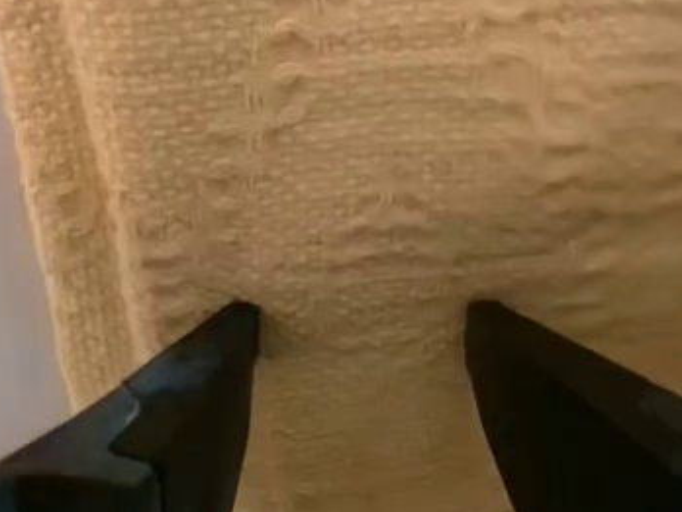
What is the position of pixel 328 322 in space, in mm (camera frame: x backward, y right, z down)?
(-110, -2, 11)

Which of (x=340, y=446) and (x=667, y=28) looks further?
(x=340, y=446)

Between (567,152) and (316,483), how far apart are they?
0.076 meters

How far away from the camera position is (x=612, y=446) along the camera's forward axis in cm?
7.0

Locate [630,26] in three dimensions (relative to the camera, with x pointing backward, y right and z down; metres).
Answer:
(-0.096, 0.043, -0.034)

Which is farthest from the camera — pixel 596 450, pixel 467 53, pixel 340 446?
pixel 340 446

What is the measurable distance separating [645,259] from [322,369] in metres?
0.059

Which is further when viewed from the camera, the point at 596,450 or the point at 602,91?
the point at 602,91

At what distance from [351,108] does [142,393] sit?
0.050m

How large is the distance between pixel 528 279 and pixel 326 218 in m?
0.038

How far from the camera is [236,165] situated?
0.311 ft

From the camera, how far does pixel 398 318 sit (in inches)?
4.40

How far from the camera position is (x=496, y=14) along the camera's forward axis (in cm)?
9.1

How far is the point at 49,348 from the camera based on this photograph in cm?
11.2

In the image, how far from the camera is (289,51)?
0.089 metres

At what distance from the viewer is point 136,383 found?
73mm

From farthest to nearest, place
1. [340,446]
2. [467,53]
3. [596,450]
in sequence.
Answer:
[340,446] > [467,53] > [596,450]

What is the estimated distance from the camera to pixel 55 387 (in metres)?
0.116

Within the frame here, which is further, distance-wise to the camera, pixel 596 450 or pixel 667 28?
pixel 667 28

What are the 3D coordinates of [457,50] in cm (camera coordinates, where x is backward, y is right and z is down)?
(-9.2, 1.7, -3.0)

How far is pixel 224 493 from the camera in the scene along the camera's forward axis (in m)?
0.092

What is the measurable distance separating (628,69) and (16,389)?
0.389 feet
